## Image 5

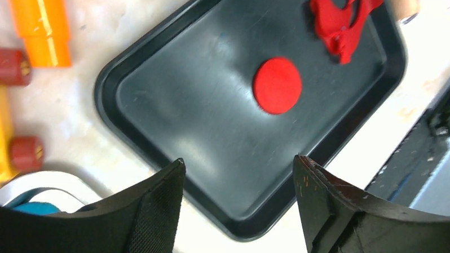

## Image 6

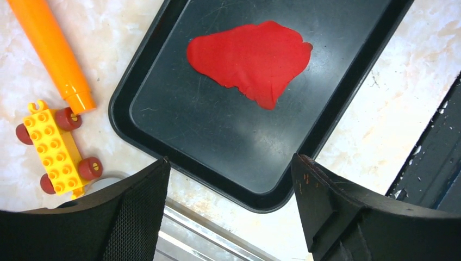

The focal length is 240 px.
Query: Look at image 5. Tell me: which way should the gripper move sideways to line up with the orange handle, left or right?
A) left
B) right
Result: A) left
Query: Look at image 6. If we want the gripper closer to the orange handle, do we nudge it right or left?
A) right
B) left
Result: B) left
